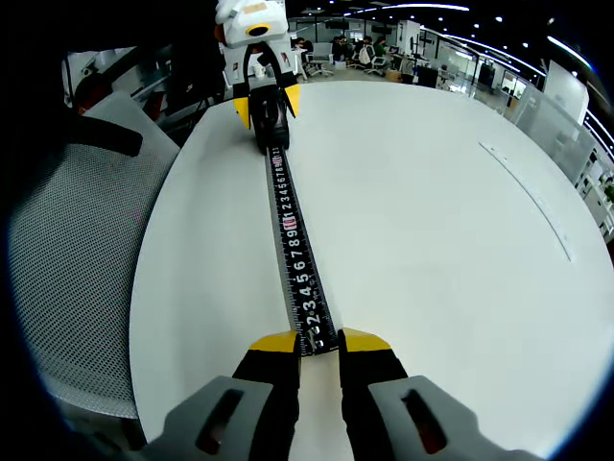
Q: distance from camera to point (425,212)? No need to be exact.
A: 18 cm
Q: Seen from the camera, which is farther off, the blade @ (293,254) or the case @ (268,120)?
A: the case
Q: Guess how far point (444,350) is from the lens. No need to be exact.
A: 11 cm
